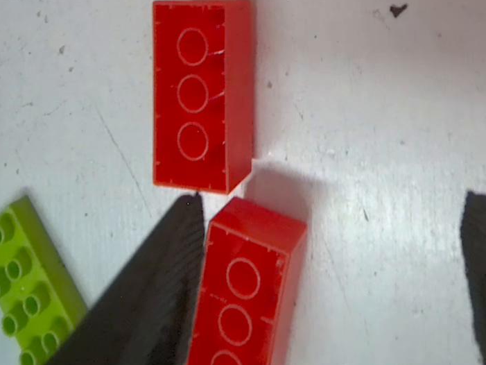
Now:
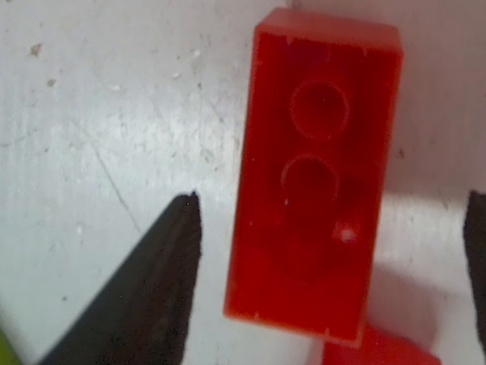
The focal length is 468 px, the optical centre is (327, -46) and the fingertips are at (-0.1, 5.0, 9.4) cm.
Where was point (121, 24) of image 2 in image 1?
[105, 26]
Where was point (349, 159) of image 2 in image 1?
[212, 74]
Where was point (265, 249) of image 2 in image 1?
[171, 137]
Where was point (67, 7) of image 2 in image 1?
[76, 20]
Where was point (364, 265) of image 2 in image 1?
[226, 140]
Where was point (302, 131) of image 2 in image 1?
[185, 61]
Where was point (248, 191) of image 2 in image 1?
[160, 102]
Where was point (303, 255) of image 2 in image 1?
[193, 139]
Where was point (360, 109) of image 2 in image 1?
[214, 43]
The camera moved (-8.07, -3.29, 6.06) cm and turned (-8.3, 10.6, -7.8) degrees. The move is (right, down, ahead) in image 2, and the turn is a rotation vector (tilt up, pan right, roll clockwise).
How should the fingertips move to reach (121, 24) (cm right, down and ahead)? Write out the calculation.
Same point in image 1: (105, 26)
Lens distortion: small
Without the rotation = (105, 26) rotated by (8.3, -10.6, 7.8) degrees = (-14, -78)
Disparity in x = -14 - 121 = -135 px
Pixels from centre = -14 - 327 = -341 px
Depth = (focal length * move right - pixels from centre * move ahead) / disparity = (468 * (-8.07) - (-341) * 6.06) / (-135) = (-3776.76 - (-2066.46)) / (-135) = -1710.3 / (-135) = 12.7 cm
Right of the camera = (x - centre x) * depth / focal length = (121 - 327) * 12.7 / 468 = -5.6 cm
Down from the camera = (y - centre y) * depth / focal length = (24 - (-46)) * 12.7 / 468 = 1.9 cm
From the fingertips = (right, down, depth) - fingertips = (-5.6, 1.9, 12.7) - (-0.1, 5.0, 9.4) = (-5.5, -3.1, 3.3) cm
Is that point where the fingertips would close? no
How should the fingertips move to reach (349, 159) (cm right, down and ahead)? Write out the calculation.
Same point in image 1: (212, 74)
Lens distortion: small
Without the rotation = (212, 74) rotated by (8.3, -10.6, 7.8) degrees = (107, -14)
Disparity in x = 107 - 349 = -242 px
Pixels from centre = 107 - 327 = -220 px
Depth = (focal length * move right - pixels from centre * move ahead) / disparity = (468 * (-8.07) - (-220) * 6.06) / (-242) = (-3776.76 - (-1333.2)) / (-242) = -2443.56 / (-242) = 10.1 cm
Right of the camera ≈ 0.5 cm
Down from the camera ≈ 4.1 cm
From the fingertips = (right, down, depth) - fingertips = (0.5, 4.1, 10.1) - (-0.1, 5.0, 9.4) = (0.6, -0.9, 0.7) cm
Is that point where the fingertips would close? maybe
